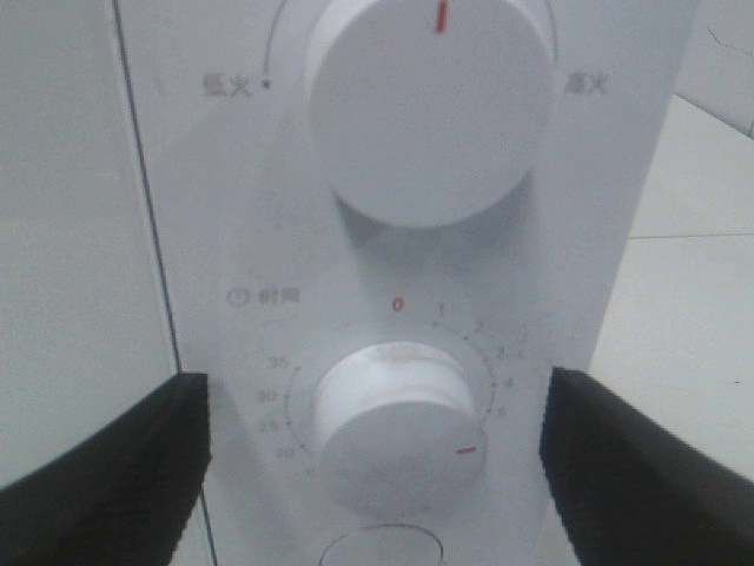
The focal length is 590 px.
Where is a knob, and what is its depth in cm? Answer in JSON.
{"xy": [398, 435], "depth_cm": 12.3}
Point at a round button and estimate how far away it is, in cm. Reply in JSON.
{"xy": [385, 545], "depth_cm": 16.8}
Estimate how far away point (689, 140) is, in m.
0.619
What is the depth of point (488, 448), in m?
0.152
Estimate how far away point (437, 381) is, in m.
0.124
